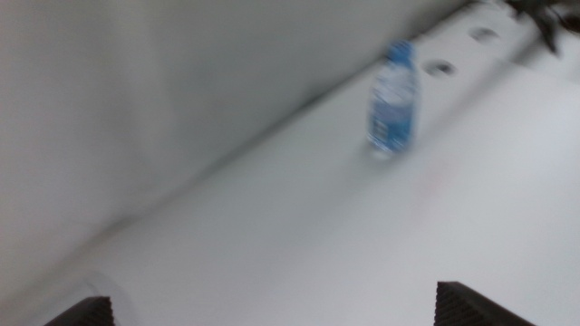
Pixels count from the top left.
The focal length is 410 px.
Measure the width of the bottle from the image. Report lengths in inches. Return JSON.
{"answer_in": 2.4}

Tell me the distance from the viewpoint to the bottle. Report lengths in inches. Return JSON.
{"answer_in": 21.1}

